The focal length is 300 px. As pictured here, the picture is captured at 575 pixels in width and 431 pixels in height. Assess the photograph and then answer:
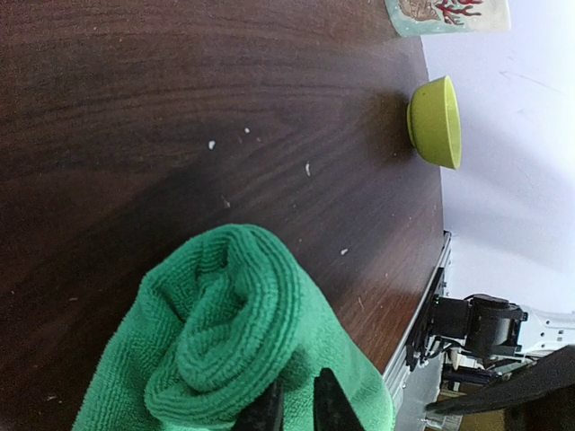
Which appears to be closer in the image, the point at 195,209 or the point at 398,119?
the point at 195,209

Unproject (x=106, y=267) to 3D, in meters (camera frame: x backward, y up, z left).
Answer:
(-0.084, -0.014, 0.061)

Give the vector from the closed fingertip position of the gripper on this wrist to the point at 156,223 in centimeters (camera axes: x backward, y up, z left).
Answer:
(-0.6, 5.3, 5.0)

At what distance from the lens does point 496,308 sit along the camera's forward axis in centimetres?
34.3

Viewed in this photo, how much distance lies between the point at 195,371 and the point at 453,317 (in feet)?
1.403

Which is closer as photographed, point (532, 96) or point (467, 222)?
point (532, 96)

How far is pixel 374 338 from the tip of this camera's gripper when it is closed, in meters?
0.199

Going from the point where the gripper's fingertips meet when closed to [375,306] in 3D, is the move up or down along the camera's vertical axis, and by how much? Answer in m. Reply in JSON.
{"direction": "down", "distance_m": 0.022}

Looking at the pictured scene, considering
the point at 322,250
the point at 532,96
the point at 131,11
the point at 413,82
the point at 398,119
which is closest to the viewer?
the point at 131,11

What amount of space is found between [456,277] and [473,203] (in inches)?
7.57

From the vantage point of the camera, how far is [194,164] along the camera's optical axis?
111mm

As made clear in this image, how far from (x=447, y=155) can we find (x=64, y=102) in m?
0.324

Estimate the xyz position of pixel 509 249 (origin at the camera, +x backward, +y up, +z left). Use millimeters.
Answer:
(-522, -52, -449)

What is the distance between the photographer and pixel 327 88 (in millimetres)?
183

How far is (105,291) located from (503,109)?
0.592 m

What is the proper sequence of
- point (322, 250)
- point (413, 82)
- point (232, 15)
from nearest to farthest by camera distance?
point (232, 15)
point (322, 250)
point (413, 82)

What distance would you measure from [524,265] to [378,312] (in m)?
0.479

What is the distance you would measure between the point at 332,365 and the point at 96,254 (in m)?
0.088

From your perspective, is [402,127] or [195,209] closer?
[195,209]

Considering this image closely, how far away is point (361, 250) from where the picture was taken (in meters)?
0.230

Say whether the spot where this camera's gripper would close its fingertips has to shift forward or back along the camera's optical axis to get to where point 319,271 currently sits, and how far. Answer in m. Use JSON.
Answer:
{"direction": "forward", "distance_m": 0.091}

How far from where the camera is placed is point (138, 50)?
0.086 metres

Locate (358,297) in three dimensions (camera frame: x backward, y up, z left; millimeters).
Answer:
(-231, -58, -50)

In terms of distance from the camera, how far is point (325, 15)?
0.586 feet

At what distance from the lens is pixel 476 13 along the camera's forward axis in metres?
0.225

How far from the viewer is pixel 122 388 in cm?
6.9

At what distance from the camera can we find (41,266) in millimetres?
67
